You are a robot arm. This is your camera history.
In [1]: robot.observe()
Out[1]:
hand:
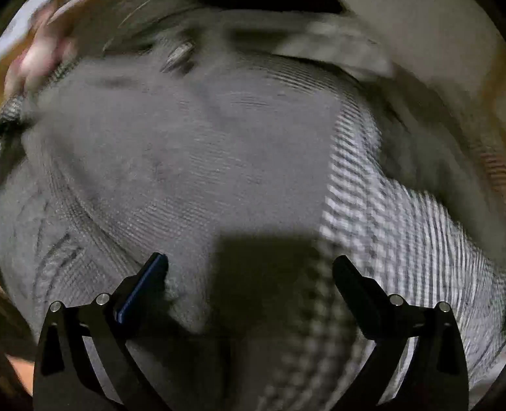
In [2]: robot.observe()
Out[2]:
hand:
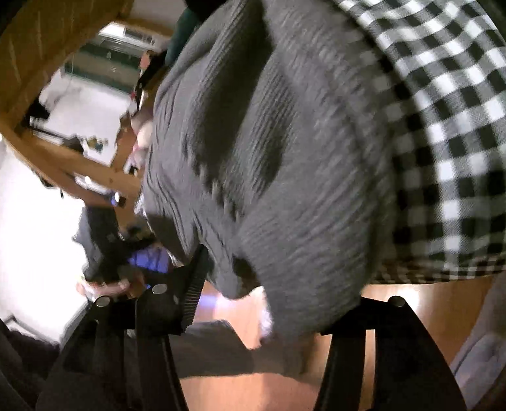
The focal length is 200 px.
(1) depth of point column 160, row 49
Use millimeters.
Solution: 1088 millimetres
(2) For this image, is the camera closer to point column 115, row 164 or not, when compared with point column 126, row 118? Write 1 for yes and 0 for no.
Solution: 1
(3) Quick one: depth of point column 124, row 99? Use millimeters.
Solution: 1744 millimetres
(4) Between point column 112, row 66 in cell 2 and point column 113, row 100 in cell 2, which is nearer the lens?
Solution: point column 112, row 66 in cell 2
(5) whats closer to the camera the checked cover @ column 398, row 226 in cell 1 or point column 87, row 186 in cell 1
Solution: point column 87, row 186 in cell 1
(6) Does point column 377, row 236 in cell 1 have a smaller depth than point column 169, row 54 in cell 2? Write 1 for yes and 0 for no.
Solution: 1
